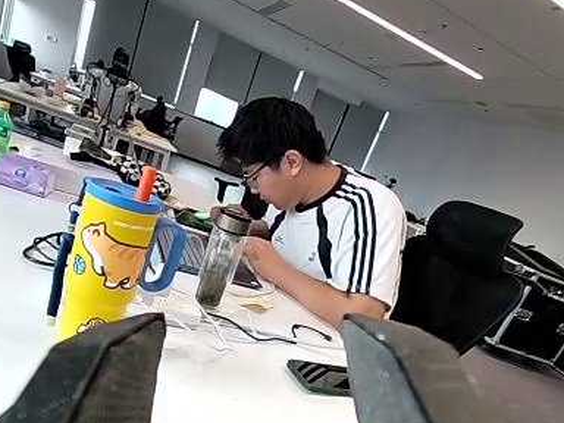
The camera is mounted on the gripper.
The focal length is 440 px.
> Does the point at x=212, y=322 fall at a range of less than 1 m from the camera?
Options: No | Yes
Yes
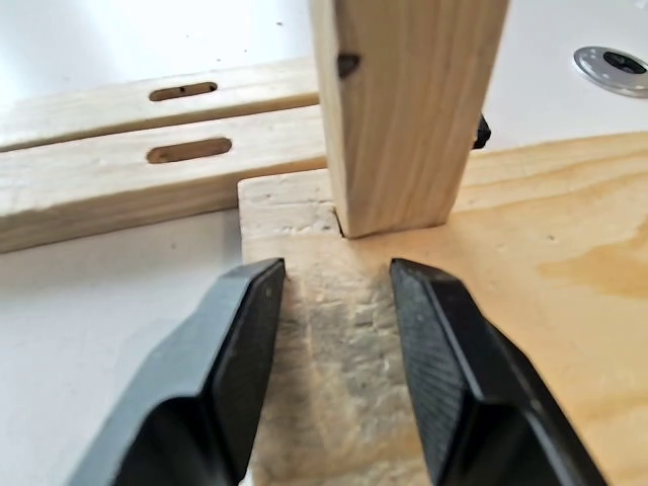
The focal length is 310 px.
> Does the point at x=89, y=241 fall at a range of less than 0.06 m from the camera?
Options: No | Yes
No
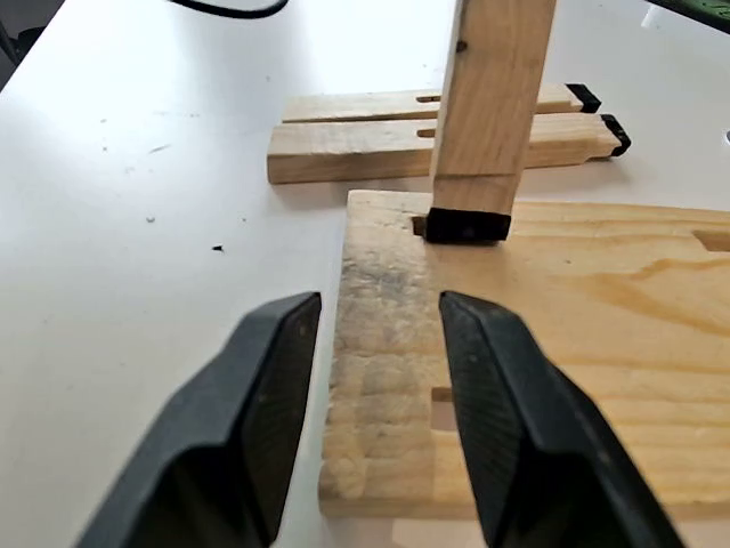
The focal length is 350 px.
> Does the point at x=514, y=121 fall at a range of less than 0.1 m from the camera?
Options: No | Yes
No
